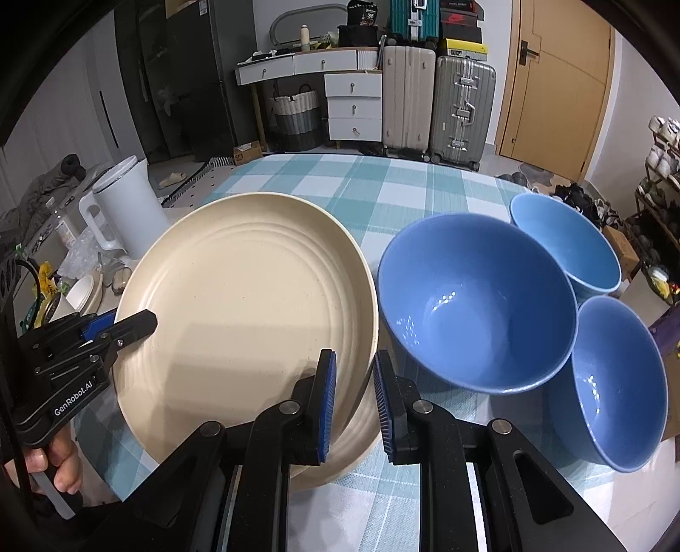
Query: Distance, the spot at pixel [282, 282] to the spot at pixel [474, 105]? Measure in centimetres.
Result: 176.2 cm
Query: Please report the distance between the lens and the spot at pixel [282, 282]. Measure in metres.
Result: 0.180 m
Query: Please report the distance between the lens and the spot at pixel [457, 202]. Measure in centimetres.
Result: 42.5 cm
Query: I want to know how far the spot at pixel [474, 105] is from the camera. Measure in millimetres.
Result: 1197 mm
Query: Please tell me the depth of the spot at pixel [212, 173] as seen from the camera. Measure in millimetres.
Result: 1667 mm
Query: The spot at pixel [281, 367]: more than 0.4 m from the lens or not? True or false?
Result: false
